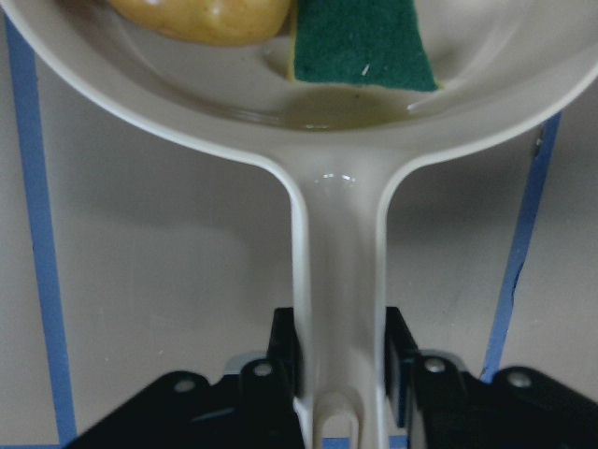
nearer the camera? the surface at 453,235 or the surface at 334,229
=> The surface at 334,229 is closest.
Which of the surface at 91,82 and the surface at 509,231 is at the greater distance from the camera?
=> Looks like the surface at 509,231.
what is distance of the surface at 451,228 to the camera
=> Looks like 22.5 cm.
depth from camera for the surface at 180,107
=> Somewhere near 16.5 cm.
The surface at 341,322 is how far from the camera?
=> Depth: 14.7 cm.
